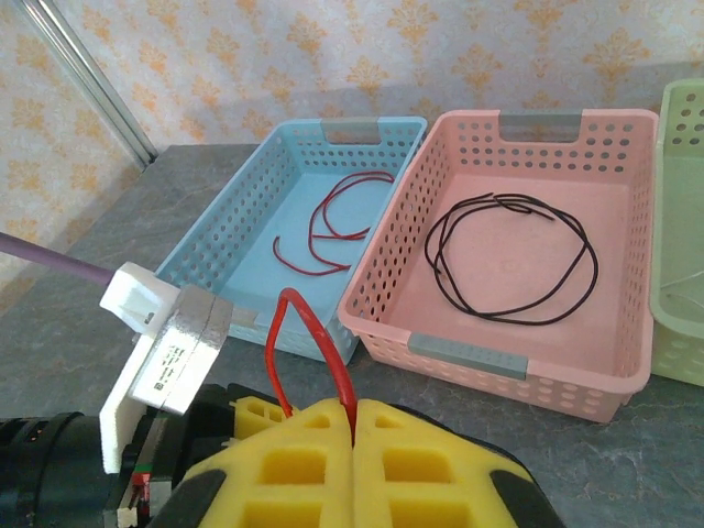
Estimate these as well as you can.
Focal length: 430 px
Prompt: depth from camera for the spot at (x=433, y=19)
Reply in plain English.
Response: The range from the camera to the spot at (x=433, y=19) is 48.4cm.

Prompt: What depth would a depth sensor at the camera report for the spot at (x=68, y=440)? Reply in plain English.
Response: The z-distance from the camera to the spot at (x=68, y=440) is 18.9cm.

Prompt: the depth at the spot at (x=207, y=353)? Reply in plain English.
Response: The depth of the spot at (x=207, y=353) is 17.5cm.

Prompt: How far back is the spot at (x=48, y=221) relative to the spot at (x=403, y=184), as seen by the camera? Reply in plain English.
Response: Behind the spot at (x=403, y=184), at a greater camera distance, sits the spot at (x=48, y=221), by 29.4cm.

Prompt: How far is the spot at (x=207, y=353) located from the spot at (x=68, y=440)? Reply in plain English.
Response: A straight line from the spot at (x=207, y=353) to the spot at (x=68, y=440) would be 8.0cm long.

